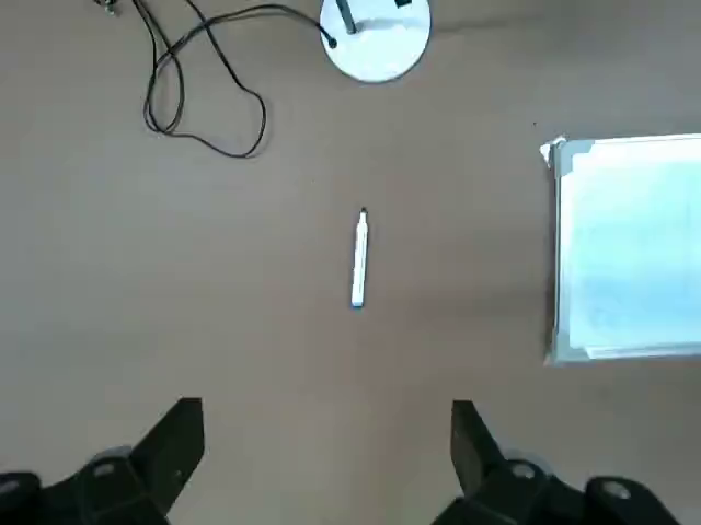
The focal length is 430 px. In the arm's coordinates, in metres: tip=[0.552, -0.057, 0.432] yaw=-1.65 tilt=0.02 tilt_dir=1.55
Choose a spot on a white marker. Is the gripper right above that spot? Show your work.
White marker: at (362, 230)
Where the gripper would land: (357, 265)
Gap right in the image ~ 0.006 m
Gap up in the image ~ 0.048 m
Image right, in the arm's axes = (cos(yaw), sin(yaw)) = (cos(-1.65), sin(-1.65)) = (-0.079, -0.997)
Image up, in the arm's axes = (-sin(yaw), cos(yaw)) = (0.997, -0.079)
Move = gap right * image right + gap up * image up = 0.006 * (-0.079, -0.997) + 0.048 * (0.997, -0.079) = (0.047, -0.010) m
Target = tip + move = (0.552, -0.057) + (0.047, -0.010) = (0.599, -0.067) m
Distance to move = sqrt(0.047**2 + (-0.010)**2) = 0.048 m
Lined up (within 0.02 m)? 0.048 >= 0.02, so no
